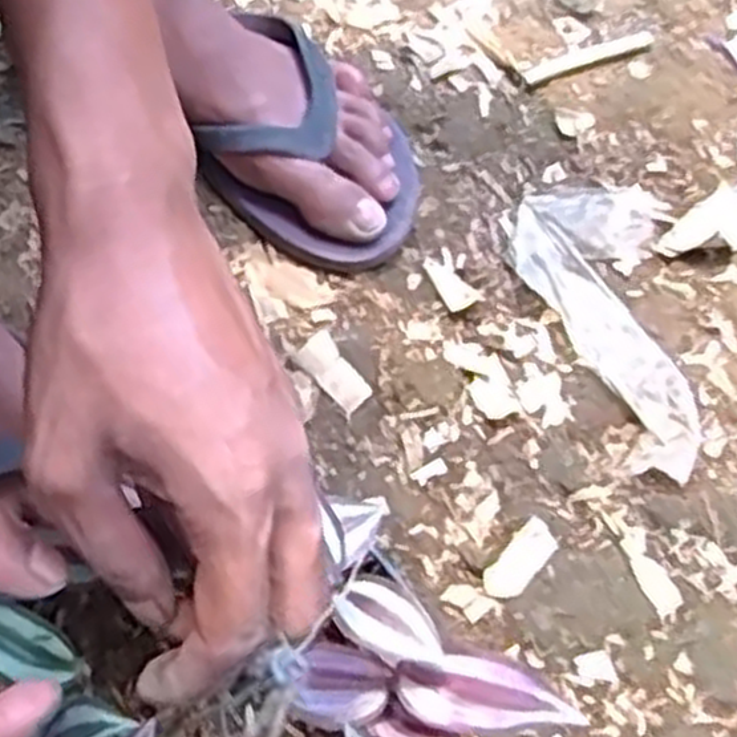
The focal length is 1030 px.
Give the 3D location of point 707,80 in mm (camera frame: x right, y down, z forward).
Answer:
(204, -176, 639)

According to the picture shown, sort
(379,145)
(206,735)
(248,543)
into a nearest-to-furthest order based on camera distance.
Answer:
(248,543) < (206,735) < (379,145)

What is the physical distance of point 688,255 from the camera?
58.1 cm

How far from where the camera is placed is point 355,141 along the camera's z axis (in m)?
0.55

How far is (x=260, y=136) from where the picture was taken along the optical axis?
52.6 centimetres

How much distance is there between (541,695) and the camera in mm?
360

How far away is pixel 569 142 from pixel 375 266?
144 mm

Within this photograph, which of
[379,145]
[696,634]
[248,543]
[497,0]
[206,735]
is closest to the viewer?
[248,543]

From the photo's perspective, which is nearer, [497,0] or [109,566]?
[109,566]

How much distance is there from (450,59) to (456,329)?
7.14 inches

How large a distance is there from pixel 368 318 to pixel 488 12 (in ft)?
0.76

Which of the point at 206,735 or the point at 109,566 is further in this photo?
the point at 206,735

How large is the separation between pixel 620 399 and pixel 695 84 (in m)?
0.23

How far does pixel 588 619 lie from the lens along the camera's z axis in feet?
1.60

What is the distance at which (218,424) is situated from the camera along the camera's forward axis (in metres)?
0.29

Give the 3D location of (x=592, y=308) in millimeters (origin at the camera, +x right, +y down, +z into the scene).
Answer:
(113, -33, 550)

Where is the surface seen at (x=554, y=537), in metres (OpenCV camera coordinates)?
(0.083, 0.074, 0.509)

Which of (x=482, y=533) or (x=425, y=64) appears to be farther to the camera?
(x=425, y=64)

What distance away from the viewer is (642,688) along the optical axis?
481 mm

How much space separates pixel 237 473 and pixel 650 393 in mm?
300

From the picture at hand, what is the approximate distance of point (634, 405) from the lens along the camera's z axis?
53.0cm

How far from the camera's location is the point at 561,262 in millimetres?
561
